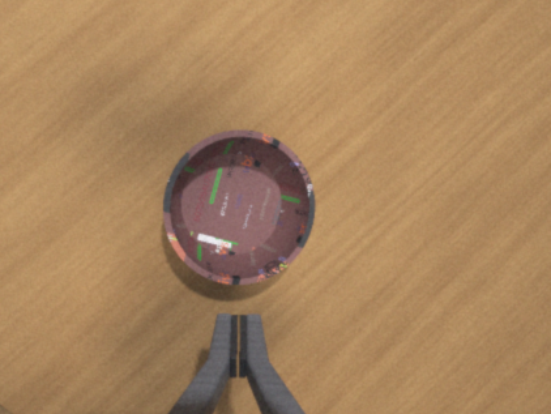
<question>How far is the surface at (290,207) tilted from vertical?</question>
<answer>20 degrees</answer>
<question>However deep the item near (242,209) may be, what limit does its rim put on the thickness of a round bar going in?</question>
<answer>71 mm</answer>
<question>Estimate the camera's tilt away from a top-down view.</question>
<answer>17 degrees</answer>
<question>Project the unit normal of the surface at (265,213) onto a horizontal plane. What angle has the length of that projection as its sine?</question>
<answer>0 degrees</answer>
